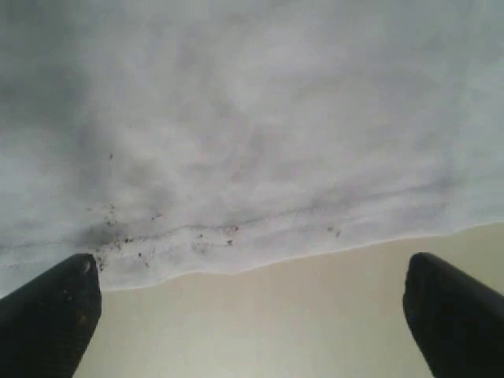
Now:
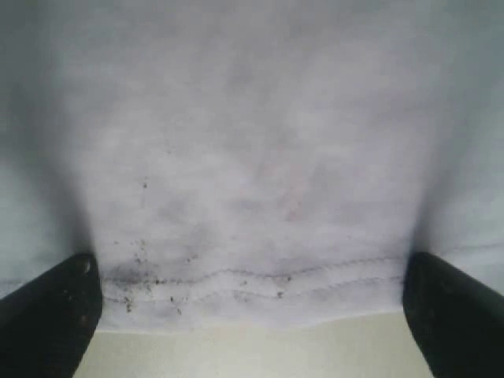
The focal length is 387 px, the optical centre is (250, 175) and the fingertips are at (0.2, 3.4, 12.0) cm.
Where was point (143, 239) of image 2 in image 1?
[112, 203]
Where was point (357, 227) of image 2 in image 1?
[290, 182]
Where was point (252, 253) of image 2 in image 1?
[205, 209]
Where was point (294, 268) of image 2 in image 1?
[240, 219]
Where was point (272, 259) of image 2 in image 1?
[222, 213]
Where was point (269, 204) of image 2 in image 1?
[216, 167]
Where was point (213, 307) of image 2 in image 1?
[176, 259]
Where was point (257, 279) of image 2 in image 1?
[210, 231]
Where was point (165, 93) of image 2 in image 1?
[124, 77]
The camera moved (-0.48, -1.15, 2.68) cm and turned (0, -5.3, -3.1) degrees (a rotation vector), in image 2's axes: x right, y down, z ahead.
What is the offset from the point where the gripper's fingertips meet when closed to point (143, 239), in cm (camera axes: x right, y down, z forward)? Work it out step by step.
Same point in image 1: (112, 203)
Lens distortion: small
Without the rotation = (112, 203) rotated by (0, 5.3, 3.1) degrees = (150, 196)
Parallax in y = 196 - 239 = -43 px
Pixels from centre = 196 - 175 = 21 px
Depth = (focal length · move down - pixels from centre · move ahead) / parallax = (387 · (-1.15) - 21 · 2.68) / (-43) = (-445.05 - 56.28) / (-43) = -501.33 / (-43) = 11.7 cm
Right of the camera = (x - centre x) · depth / focal length = (143 - 250) · 11.7 / 387 = -3.2 cm
Down from the camera = (y - centre y) · depth / focal length = (239 - 175) · 11.7 / 387 = 1.9 cm
Offset = (right, down, depth) - fingertips = (-3.2, 1.9, 11.7) - (0.2, 3.4, 12.0) = (-3.4, -1.5, -0.3) cm
If I closed now, would that point be between the fingertips? maybe
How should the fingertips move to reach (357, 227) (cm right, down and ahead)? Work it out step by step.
Same point in image 1: (290, 182)
Lens distortion: small
Without the rotation = (290, 182) rotated by (0, 5.3, 3.1) degrees = (326, 185)
Parallax in y = 185 - 227 = -42 px
Pixels from centre = 185 - 175 = 10 px
Depth = (focal length · move down - pixels from centre · move ahead) / parallax = (387 · (-1.15) - 10 · 2.68) / (-42) = (-445.05 - 26.8) / (-42) = -471.85 / (-42) = 11.2 cm
Right of the camera = (x - centre x) · depth / focal length = (357 - 250) · 11.2 / 387 = 3.1 cm
Down from the camera = (y - centre y) · depth / focal length = (227 - 175) · 11.2 / 387 = 1.5 cm
Offset = (right, down, depth) - fingertips = (3.1, 1.5, 11.2) - (0.2, 3.4, 12.0) = (2.9, -1.9, -0.8) cm
If I closed now, would that point be between the fingertips? no
